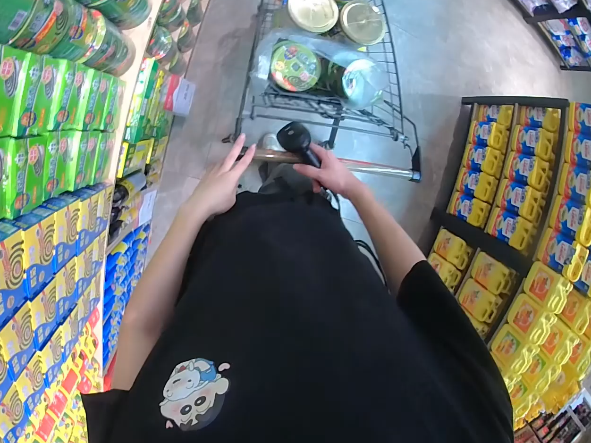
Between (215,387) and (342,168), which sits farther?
(342,168)

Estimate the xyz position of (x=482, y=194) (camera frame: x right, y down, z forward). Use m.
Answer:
(1.118, -0.153, 1.446)

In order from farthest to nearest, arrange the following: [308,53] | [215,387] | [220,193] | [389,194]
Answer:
[389,194] > [308,53] > [220,193] > [215,387]

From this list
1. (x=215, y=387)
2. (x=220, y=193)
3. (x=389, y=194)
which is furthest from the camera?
(x=389, y=194)

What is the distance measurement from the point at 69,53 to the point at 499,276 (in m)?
1.792

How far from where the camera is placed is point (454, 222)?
5.750 ft

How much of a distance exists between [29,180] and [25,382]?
1.342 feet

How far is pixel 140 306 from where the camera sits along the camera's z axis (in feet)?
1.222

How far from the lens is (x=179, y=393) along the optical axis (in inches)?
8.17

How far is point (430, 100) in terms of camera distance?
166.9cm

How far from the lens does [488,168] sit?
142.4 cm

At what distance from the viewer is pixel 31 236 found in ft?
1.066

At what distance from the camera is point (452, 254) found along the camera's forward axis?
1.576 metres

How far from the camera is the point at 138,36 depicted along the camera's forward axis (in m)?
0.589

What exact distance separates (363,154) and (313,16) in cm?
98.6

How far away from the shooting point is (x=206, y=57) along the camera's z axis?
1.295 m

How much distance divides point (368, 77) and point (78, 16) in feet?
2.127

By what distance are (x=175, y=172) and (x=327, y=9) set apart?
1.188m

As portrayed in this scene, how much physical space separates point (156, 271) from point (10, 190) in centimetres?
28.7

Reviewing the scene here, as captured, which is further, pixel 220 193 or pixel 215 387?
pixel 220 193

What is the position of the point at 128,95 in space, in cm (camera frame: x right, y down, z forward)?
(-43.4, -35.2, 63.9)

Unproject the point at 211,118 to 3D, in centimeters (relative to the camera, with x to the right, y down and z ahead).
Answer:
(-42.2, -54.3, 140.3)
